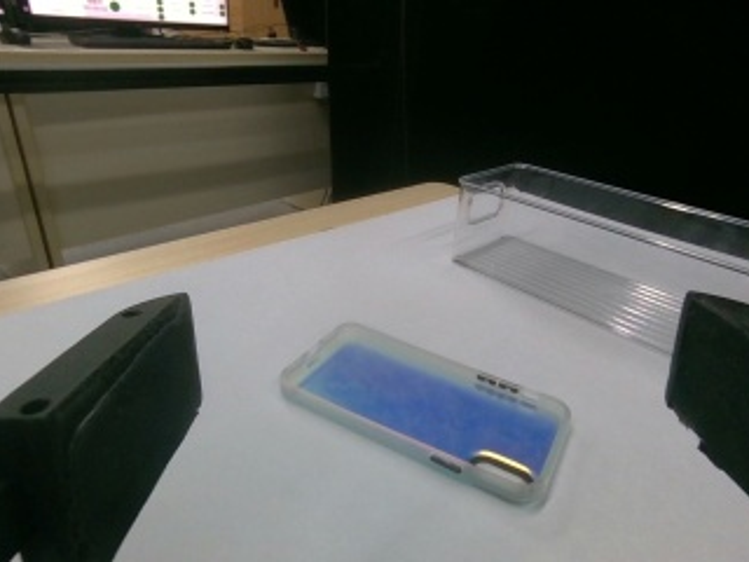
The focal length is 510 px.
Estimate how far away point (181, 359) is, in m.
0.085
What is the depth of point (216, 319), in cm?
33.9
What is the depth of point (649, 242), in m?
0.320
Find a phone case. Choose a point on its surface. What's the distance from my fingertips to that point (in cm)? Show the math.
Where the fingertips would meet: pixel (423, 314), depth ≈ 11.4 cm
Phone case: pixel (422, 406), depth ≈ 27.3 cm
Forward = object depth - fingertip depth = 27.3 - 11.4 = 15.9 cm
Right of the fingertips ≈ 1.3 cm
Down from the fingertips ≈ 6.0 cm
Total distance = √(forward² + right² + down²) = √(15.9² + 1.3² + 6.0²) = 17.0 cm
